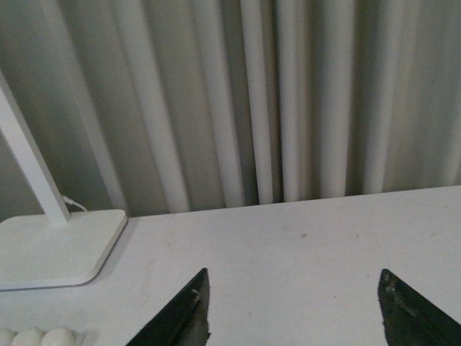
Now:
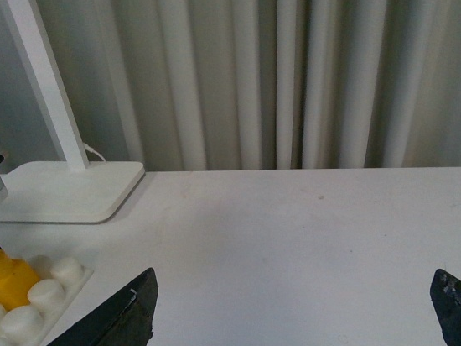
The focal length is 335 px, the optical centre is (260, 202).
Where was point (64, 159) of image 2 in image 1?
[44, 213]
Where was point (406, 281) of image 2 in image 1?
hidden
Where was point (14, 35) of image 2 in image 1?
out of view
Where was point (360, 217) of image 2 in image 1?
[343, 256]
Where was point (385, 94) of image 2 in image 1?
[359, 124]
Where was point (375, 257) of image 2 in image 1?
[358, 301]
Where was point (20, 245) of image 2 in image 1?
[5, 317]
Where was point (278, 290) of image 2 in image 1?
out of view
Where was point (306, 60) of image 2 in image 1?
[278, 97]
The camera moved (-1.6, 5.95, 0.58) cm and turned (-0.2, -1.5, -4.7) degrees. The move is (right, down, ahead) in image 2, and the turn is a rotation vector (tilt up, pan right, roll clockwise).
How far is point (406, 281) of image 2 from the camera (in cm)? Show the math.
In image 1: hidden, so can't triangulate
Estimated depth ≈ 33.4 cm
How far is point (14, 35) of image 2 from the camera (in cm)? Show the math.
In image 1: out of view, so can't triangulate
Estimated depth ≈ 49.2 cm
